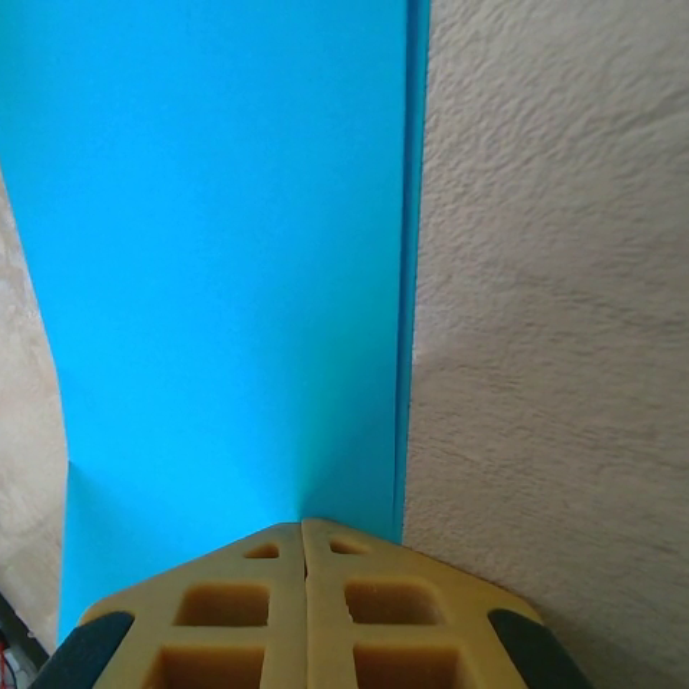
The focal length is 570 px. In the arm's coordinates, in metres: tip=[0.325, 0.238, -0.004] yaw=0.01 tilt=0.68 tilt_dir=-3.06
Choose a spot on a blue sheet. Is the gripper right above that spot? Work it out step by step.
Blue sheet: pixel (210, 158)
Where the gripper would land: (315, 545)
Offset right in the image ≈ -0.016 m
Offset up in the image ≈ 0.060 m
Image right, in the arm's axes = (cos(yaw), sin(yaw)) = (cos(0.01), sin(0.01)) = (1.000, 0.010)
Image up, in the arm's axes = (-sin(yaw), cos(yaw)) = (-0.010, 1.000)
Move = offset right × image right + offset up × image up = -0.016 × (1.000, 0.010) + 0.060 × (-0.010, 1.000) = (-0.017, 0.060) m
Goal = tip + move = (0.325, 0.238) + (-0.017, 0.060) = (0.308, 0.298) m
Length of the move = √((-0.017)² + 0.060²) = 0.062 m
Lined up (within 0.02 m)? 0.062 ≥ 0.02, so no
